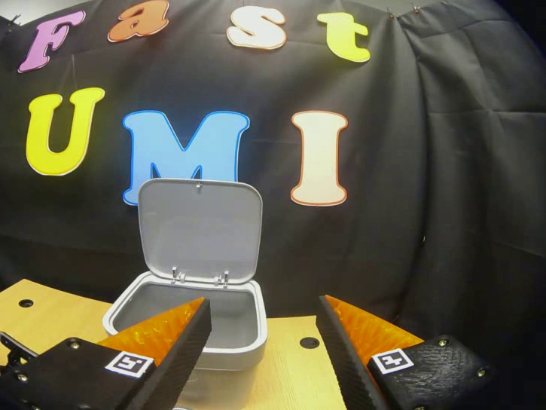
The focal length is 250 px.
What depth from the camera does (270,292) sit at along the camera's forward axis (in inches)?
27.47

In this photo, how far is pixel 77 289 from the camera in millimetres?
564

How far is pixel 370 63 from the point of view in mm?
659

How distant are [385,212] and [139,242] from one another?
76.1 cm

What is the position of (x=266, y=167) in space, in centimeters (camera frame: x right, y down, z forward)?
(-1.8, -11.3, 64.0)

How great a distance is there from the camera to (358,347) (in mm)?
83

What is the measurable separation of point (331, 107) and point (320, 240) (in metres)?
0.451

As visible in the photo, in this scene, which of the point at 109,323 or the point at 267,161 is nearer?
the point at 109,323

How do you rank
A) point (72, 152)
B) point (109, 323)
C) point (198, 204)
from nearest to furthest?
point (109, 323) < point (198, 204) < point (72, 152)

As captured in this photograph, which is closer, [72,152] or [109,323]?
[109,323]

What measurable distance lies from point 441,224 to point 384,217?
208 mm

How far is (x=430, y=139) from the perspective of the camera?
69.9cm

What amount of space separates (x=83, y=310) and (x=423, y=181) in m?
1.159

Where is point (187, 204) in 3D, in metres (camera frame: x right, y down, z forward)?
(-0.126, 0.000, 0.345)

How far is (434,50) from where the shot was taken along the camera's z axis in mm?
604

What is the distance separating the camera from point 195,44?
1.774 ft

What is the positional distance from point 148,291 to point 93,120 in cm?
54.2

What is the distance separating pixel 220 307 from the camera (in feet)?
1.204

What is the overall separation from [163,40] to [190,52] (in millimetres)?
109

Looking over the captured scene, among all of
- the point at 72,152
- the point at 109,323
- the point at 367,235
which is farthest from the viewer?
the point at 367,235

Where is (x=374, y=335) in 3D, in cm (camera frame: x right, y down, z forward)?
(4.8, 7.0, 9.2)

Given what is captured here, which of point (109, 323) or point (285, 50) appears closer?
point (109, 323)

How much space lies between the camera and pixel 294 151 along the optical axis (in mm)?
648
